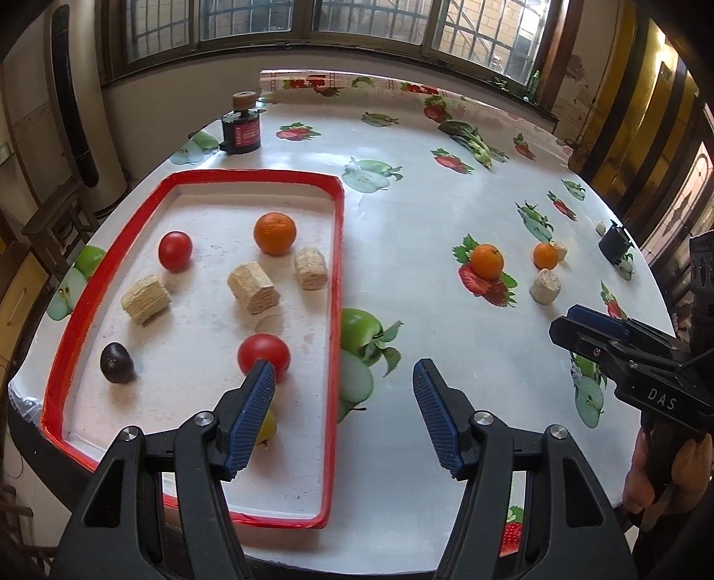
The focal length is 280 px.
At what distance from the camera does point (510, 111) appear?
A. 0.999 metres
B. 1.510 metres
A
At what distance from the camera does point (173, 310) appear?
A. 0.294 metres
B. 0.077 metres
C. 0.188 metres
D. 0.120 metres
C
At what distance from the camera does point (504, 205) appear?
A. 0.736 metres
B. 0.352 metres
B
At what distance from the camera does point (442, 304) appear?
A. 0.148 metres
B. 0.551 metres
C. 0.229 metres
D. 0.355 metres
C
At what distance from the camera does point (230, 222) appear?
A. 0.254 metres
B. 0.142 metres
A
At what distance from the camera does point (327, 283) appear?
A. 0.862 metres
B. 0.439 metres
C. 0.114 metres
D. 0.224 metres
D
